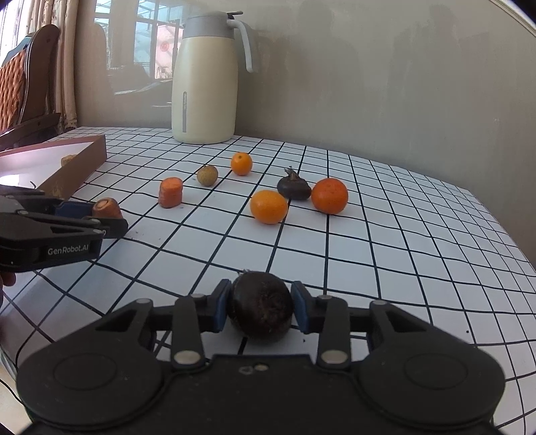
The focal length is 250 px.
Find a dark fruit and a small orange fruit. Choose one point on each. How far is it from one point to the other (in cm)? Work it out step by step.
Dark fruit: pixel (259, 301), depth ≈ 11.9 cm
Small orange fruit: pixel (268, 207), depth ≈ 23.8 cm
Gap across the image ≈ 5.6 cm
Depth gap = 23.8 - 11.9 = 11.9 cm
Total distance = sqrt(gap across the image^2 + depth gap^2) = sqrt(5.6^2 + 11.9^2) = 13.2 cm
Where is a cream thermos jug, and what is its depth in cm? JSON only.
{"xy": [205, 71], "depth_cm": 38.1}
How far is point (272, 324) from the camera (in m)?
0.117
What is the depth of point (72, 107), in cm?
58.6
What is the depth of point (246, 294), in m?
0.121
